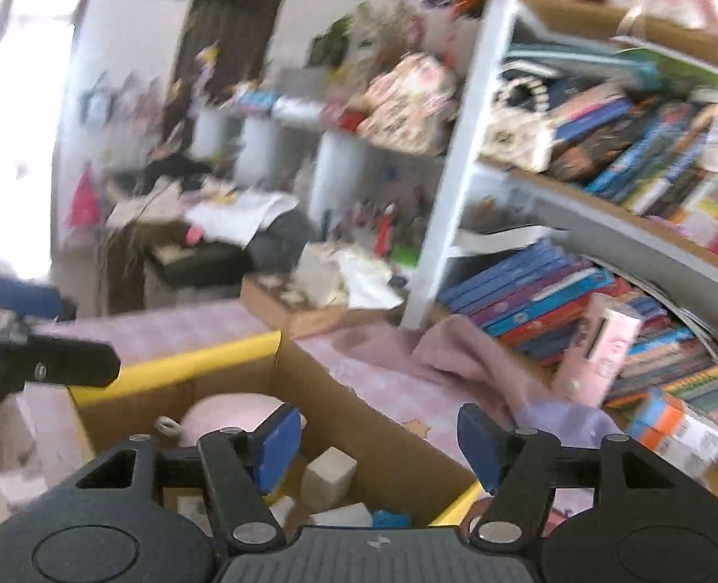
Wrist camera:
What's the range from the camera to the plush at 229,410 in centimeters? Just the number.

28.5

How far does the block at 329,475 lie from the point of view of this shot in centimeters? Just the number.

32.3

In terms of depth, which comes first from the camera: the box at 332,388 or the spot at 76,360?

spot at 76,360

If you stretched a string from the plush at 229,410 straight to the block at 329,475, how long would it be in centimeters? Just the number.

10.3

Work out how far the spot at 574,477 is from the camera's viewpoint. (Unit: centimeters) Just the number.

7.0

Guess how far the spot at 523,44 is from the lens. (Unit: centimeters) Just the number.

52.7

Let me know whether the spot at 172,145 is farther from the camera than 400 centimetres.

No

distance from camera to the spot at 583,175 in centimeters? Just the number.

55.6

